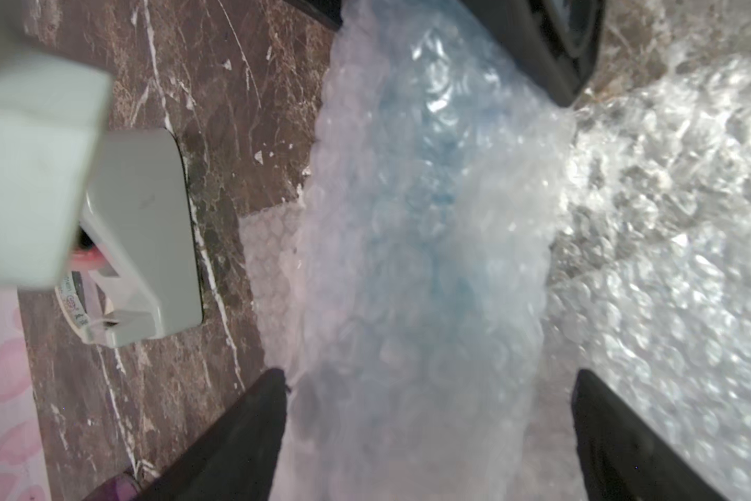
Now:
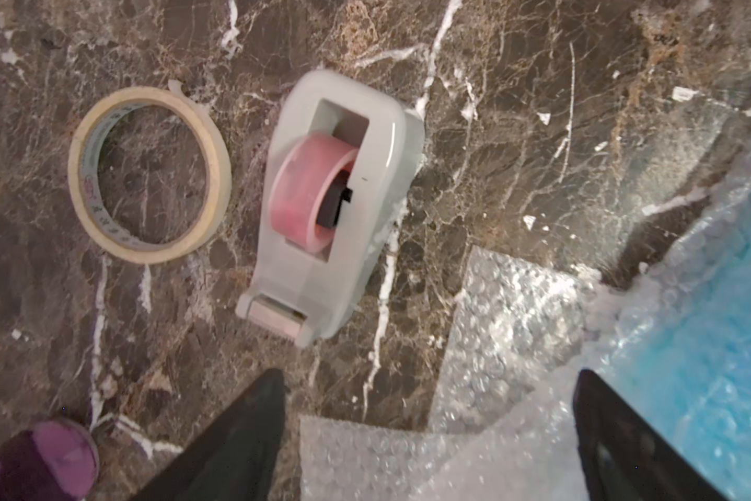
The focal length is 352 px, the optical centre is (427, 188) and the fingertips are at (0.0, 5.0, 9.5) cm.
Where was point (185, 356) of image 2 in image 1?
[149, 398]
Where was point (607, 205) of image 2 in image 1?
[297, 98]
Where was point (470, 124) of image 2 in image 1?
[194, 111]
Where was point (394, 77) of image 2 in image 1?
[148, 115]
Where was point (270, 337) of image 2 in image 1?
[177, 358]
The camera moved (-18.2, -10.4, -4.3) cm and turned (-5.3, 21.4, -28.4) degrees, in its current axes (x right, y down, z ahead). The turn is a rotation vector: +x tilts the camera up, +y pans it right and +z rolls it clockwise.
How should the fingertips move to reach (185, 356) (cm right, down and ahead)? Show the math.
In image 1: (149, 398)
Lens distortion: small
Without the rotation = (149, 398) rotated by (5.3, -21.4, 28.4) degrees = (-272, 185)
Disparity in x = -272 - 185 = -457 px
Pixels from centre = -272 - 427 = -699 px
Depth = (focal length × move right - pixels from centre × move ahead) / disparity = (352 × (-18.2) - (-699) × (-4.3)) / (-457) = (-6406.4 - 3005.7) / (-457) = -9412.1 / (-457) = 20.6 cm
Right of the camera ≈ -14.2 cm
Down from the camera ≈ 9.3 cm
Offset = (right, down, depth) - fingertips = (-14.2, 9.3, 20.6) - (0.0, 5.0, 9.5) = (-14.2, 4.3, 11.1) cm
Between the fingers? no
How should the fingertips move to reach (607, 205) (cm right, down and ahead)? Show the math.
In image 1: (297, 98)
Lens distortion: small
Without the rotation = (297, 98) rotated by (5.3, -21.4, 28.4) degrees = (203, -63)
Disparity in x = 203 - 607 = -404 px
Pixels from centre = 203 - 427 = -224 px
Depth = (focal length × move right - pixels from centre × move ahead) / disparity = (352 × (-18.2) - (-224) × (-4.3)) / (-404) = (-6406.4 - 963.2) / (-404) = -7369.6 / (-404) = 18.2 cm
Right of the camera = (x - centre x) × depth / focal length = (607 - 427) × 18.2 / 352 = 9.3 cm
Down from the camera = (y - centre y) × depth / focal length = (205 - 188) × 18.2 / 352 = 0.9 cm
Offset = (right, down, depth) - fingertips = (9.3, 0.9, 18.2) - (0.0, 5.0, 9.5) = (9.3, -4.1, 8.7) cm
Between the fingers? no
